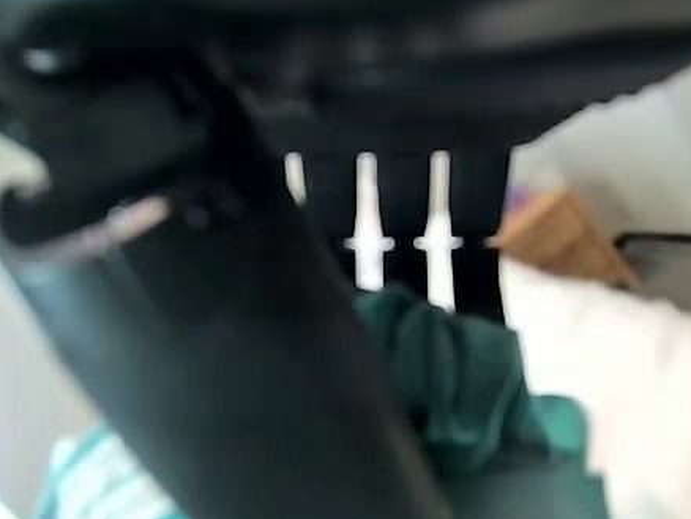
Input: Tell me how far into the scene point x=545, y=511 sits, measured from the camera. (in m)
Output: 0.088
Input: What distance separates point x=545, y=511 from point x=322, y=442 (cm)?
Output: 4.9
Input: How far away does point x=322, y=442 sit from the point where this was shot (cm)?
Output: 7.3
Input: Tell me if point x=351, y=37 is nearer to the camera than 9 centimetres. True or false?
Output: true
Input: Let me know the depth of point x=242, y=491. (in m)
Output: 0.074
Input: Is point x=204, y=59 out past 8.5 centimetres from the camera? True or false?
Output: false
